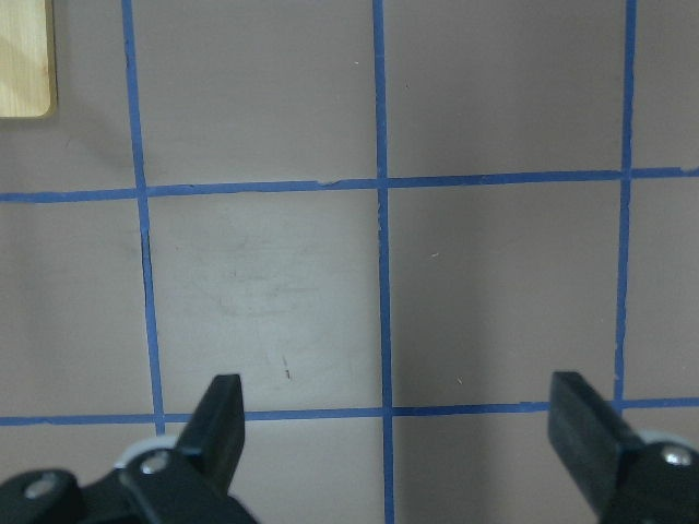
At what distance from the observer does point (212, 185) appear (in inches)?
19.80

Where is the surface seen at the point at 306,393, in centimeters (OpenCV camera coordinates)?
(-4.9, 13.6, 51.9)

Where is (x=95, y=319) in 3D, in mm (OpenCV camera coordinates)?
(-263, 59, 514)

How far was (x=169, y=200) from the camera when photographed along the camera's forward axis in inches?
19.88

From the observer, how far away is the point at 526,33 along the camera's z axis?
1.616 ft

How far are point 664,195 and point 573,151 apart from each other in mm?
103

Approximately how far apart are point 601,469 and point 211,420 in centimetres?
9.0

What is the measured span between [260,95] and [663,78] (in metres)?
0.402

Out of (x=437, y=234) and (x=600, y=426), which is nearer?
(x=600, y=426)

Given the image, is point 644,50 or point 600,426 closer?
point 600,426

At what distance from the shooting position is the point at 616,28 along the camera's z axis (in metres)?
0.493

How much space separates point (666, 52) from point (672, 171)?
0.388ft

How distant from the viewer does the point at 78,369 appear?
51.7 centimetres

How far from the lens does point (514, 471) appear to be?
52.2cm

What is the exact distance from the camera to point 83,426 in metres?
0.521

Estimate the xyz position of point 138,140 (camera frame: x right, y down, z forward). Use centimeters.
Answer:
(-21.3, -11.9, 49.8)

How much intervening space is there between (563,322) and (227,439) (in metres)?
0.460

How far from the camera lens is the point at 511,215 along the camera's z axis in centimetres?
50.5

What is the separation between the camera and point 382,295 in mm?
511

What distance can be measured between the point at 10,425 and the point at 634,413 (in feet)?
2.112
